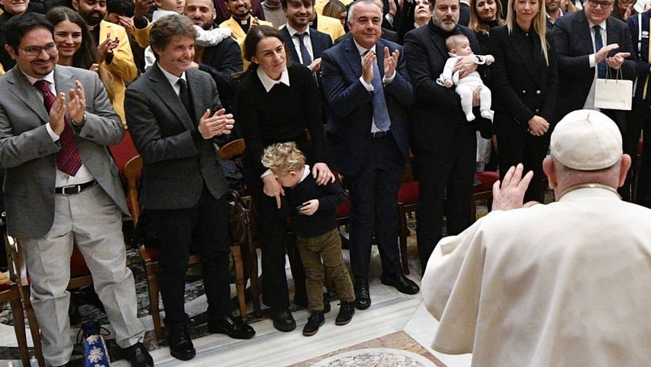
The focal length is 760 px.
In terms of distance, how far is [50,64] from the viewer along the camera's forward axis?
3621 millimetres

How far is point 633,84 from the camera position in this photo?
5.23m

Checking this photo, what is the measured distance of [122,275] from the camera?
158 inches

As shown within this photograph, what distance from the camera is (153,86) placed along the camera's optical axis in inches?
153

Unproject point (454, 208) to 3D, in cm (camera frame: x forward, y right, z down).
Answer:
(505, 87, 17)

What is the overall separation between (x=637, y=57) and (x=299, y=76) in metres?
3.00

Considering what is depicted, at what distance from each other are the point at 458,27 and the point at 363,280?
1699mm

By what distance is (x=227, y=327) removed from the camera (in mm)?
4403

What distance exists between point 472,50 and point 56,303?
2823mm

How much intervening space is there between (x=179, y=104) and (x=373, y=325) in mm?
1686

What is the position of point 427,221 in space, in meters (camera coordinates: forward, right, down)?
(4.90, 0.67, 0.24)

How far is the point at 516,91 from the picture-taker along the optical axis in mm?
5015

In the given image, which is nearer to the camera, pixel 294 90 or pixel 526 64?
pixel 294 90

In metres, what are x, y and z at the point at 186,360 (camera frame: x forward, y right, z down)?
(4.19, -0.75, 0.96)

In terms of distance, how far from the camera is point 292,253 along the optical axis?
4.63 metres

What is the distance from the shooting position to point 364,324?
176 inches

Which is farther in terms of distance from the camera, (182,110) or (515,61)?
(515,61)

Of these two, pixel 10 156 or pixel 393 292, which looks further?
pixel 393 292

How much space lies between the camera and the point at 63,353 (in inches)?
157

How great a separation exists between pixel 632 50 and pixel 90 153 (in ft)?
13.2

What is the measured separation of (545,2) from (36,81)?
3.52 m

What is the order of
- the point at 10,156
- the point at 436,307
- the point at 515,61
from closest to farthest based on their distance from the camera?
the point at 436,307
the point at 10,156
the point at 515,61

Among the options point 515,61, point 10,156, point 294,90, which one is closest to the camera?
point 10,156
